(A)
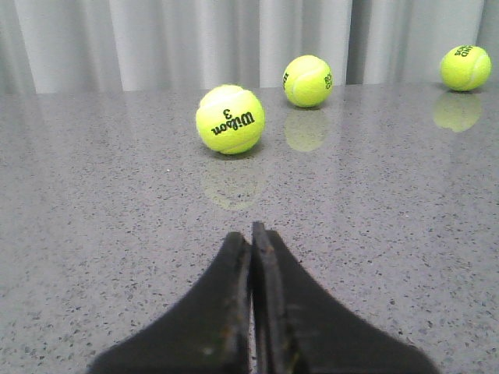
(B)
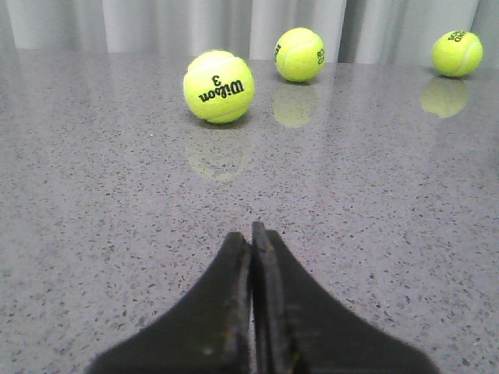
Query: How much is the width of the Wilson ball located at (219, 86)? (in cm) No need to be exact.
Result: 7cm
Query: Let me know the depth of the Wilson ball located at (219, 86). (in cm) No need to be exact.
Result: 34cm
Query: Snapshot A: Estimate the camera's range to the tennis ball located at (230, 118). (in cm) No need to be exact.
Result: 35cm
